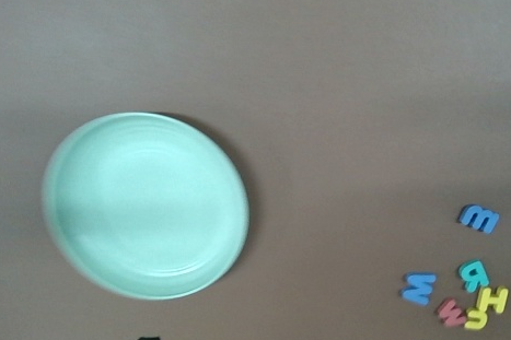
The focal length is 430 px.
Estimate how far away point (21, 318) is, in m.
0.491
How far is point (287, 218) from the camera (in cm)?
45.8
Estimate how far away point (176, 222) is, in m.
0.452
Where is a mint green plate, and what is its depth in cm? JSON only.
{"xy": [147, 201], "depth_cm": 44.6}
